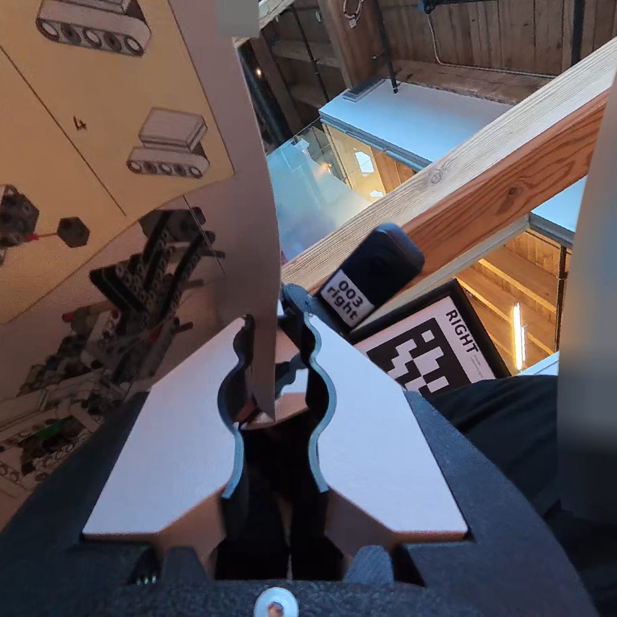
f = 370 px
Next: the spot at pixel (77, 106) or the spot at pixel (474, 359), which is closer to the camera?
The spot at pixel (77, 106).
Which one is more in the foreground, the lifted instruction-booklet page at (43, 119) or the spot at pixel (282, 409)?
The lifted instruction-booklet page at (43, 119).
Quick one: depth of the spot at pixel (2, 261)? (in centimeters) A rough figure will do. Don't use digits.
Ten centimetres.
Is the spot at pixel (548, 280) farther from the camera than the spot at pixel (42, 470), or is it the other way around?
The spot at pixel (548, 280).
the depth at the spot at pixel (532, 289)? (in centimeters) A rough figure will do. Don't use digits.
Four hundred fifty-six centimetres.
